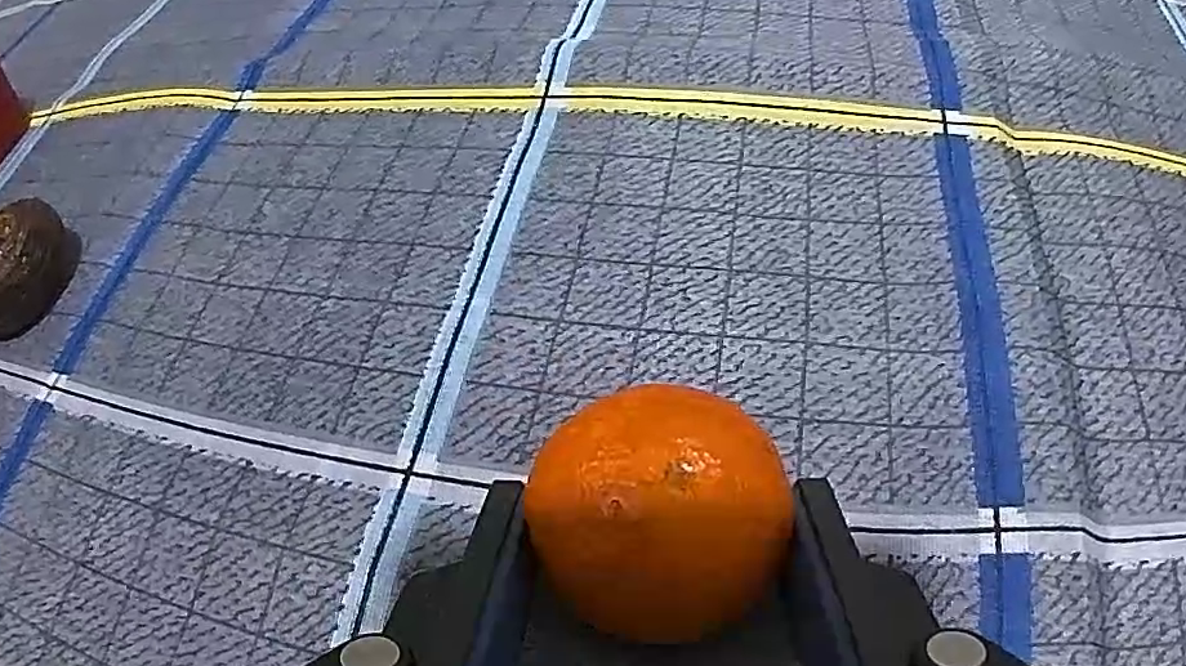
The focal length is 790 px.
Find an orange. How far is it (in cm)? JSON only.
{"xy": [660, 512], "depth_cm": 10.0}
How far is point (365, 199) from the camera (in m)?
0.185
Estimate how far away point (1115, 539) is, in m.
0.117
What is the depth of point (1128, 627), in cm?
10.6
